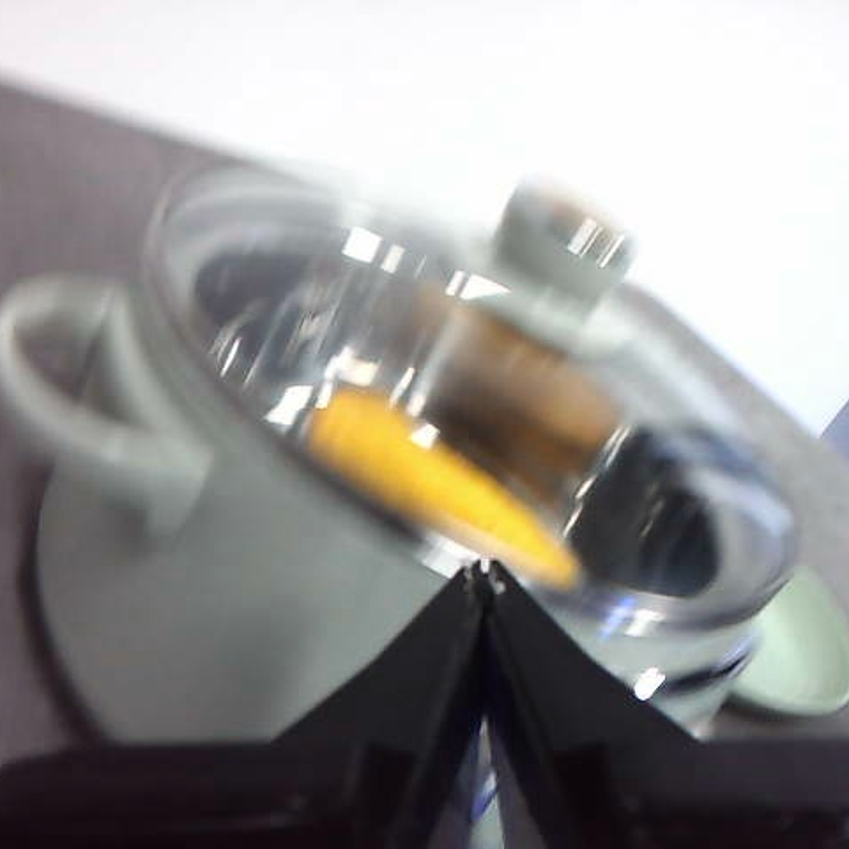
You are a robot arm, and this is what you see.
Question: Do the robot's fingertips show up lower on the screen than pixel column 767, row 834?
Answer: No.

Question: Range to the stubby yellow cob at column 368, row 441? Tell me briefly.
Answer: About 309 mm from the camera.

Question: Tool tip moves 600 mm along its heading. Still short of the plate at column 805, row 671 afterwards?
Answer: No

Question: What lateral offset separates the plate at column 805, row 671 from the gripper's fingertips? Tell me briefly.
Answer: About 191 mm right, I think.

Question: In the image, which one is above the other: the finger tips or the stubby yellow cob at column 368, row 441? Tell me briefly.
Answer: The stubby yellow cob at column 368, row 441 appears above the finger tips in the image.

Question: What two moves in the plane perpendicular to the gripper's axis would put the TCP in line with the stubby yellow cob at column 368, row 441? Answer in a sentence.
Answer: The gripper should go 44 mm left and 42 mm down.

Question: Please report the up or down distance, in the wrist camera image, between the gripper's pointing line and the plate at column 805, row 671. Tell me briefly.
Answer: A correction of 231 mm down.

